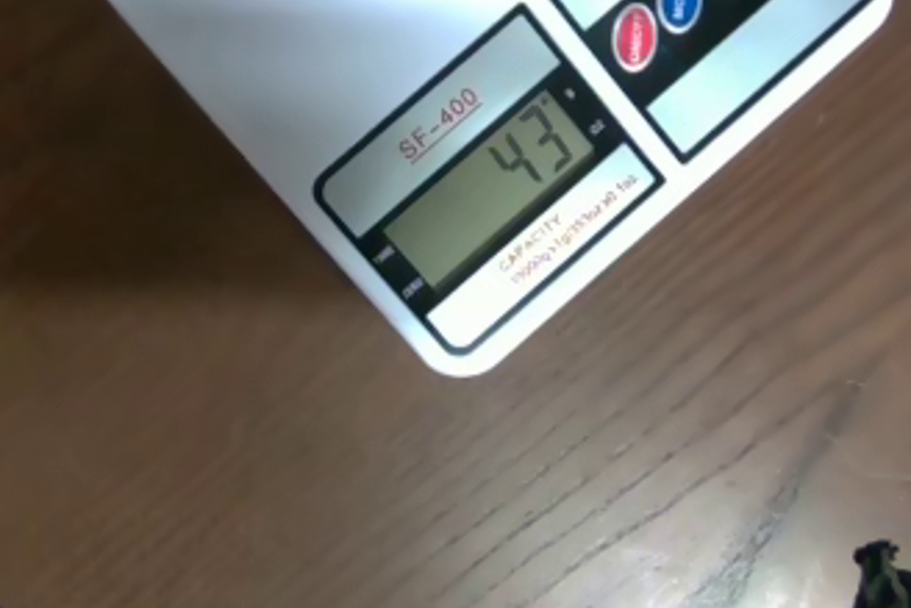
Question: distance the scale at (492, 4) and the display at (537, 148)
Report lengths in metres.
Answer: I get 0.04 metres.

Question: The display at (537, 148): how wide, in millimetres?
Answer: That'd be about 19 millimetres.

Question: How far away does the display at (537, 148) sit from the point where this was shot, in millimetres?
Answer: Around 217 millimetres.

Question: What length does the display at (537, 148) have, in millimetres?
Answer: 51 millimetres end to end.

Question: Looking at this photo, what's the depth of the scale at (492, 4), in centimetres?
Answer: Looks like 21 centimetres.

